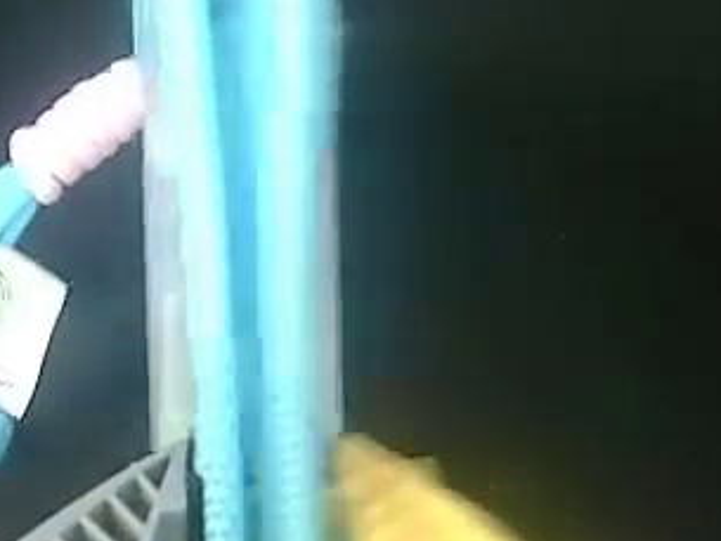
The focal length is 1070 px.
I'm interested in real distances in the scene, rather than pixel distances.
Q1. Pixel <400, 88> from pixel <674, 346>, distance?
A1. Roughly 0.091 m

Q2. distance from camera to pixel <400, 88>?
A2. Roughly 0.273 m

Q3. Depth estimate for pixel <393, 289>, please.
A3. Roughly 0.261 m

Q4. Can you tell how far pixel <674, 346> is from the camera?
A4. Roughly 0.248 m

